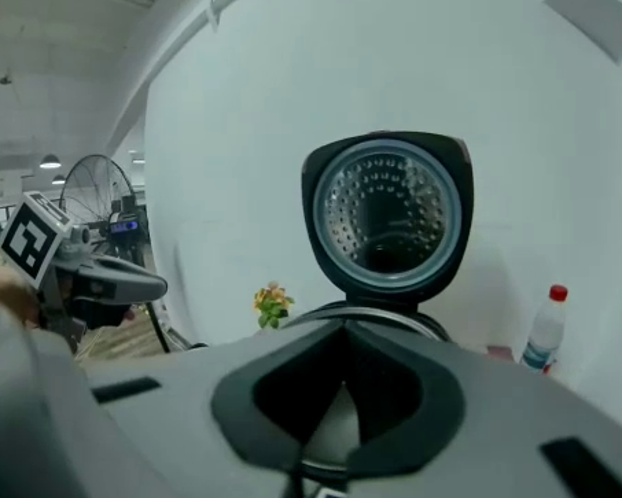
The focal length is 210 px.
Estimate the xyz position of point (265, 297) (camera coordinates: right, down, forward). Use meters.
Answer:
(-0.119, 0.126, 0.549)

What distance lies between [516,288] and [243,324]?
0.99 metres

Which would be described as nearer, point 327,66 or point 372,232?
point 372,232

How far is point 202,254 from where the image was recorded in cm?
99.2

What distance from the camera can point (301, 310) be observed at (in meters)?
0.69

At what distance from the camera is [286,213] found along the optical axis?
0.63 metres

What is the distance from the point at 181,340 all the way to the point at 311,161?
1.74 metres

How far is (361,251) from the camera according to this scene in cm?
33.6

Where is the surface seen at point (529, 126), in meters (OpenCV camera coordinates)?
(0.434, -0.239, 0.231)

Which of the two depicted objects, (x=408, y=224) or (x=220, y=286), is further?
(x=220, y=286)

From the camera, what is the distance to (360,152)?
271 mm

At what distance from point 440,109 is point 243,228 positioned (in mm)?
714

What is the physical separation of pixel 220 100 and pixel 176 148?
0.45 m

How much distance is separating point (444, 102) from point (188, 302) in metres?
1.55

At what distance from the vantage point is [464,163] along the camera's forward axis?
19.5 cm

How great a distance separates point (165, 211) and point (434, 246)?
4.728ft

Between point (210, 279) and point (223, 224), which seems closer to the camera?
point (223, 224)

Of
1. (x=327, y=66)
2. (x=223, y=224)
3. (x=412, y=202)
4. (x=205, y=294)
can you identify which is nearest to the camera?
(x=412, y=202)

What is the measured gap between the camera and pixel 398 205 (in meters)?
0.28

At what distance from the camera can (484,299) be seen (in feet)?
1.23

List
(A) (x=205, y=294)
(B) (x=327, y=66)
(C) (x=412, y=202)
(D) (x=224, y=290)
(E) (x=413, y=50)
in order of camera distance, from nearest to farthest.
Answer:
(C) (x=412, y=202) < (E) (x=413, y=50) < (B) (x=327, y=66) < (D) (x=224, y=290) < (A) (x=205, y=294)

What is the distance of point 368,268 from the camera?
0.34 meters

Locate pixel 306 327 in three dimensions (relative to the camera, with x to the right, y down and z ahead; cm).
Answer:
(-0.3, 4.1, 10.7)
